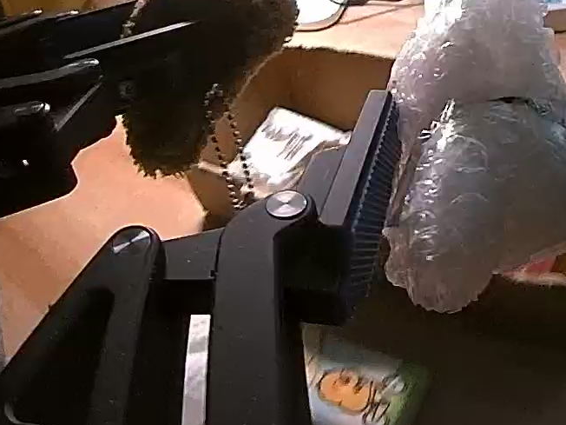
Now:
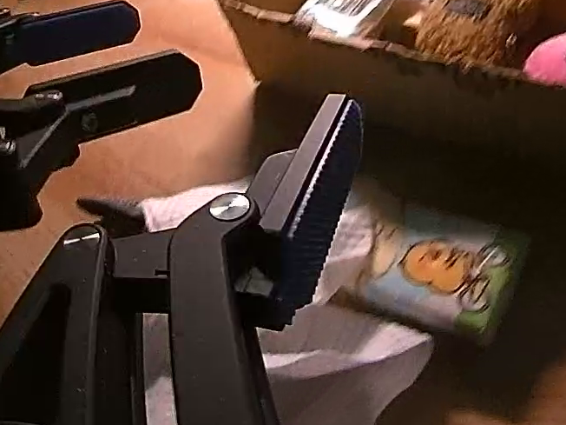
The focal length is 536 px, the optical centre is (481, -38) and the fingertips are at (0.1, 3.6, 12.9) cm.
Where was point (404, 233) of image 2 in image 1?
[321, 361]
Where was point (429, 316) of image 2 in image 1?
out of view
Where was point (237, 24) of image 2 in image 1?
[182, 168]
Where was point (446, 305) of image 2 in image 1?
[353, 422]
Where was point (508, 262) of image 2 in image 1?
[406, 391]
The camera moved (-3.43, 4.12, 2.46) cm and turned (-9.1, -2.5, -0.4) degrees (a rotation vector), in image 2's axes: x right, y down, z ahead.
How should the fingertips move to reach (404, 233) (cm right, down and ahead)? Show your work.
Same point in image 1: (321, 361)
Lens distortion: too large to triangulate
Depth ≈ 18.3 cm
Right of the camera ≈ -2.9 cm
Down from the camera ≈ 10.2 cm
From the fingertips = (right, down, depth) - fingertips = (-2.9, 10.2, 18.3) - (0.1, 3.6, 12.9) = (-3.0, 6.6, 5.4) cm
Between the fingers? no
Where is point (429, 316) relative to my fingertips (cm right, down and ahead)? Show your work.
Same point in image 1: out of view, so can't triangulate
Depth ≈ 15.5 cm
Right of the camera ≈ -1.8 cm
Down from the camera ≈ 12.2 cm
From the fingertips = (right, down, depth) - fingertips = (-1.8, 12.2, 15.5) - (0.1, 3.6, 12.9) = (-1.9, 8.6, 2.6) cm
Between the fingers? no
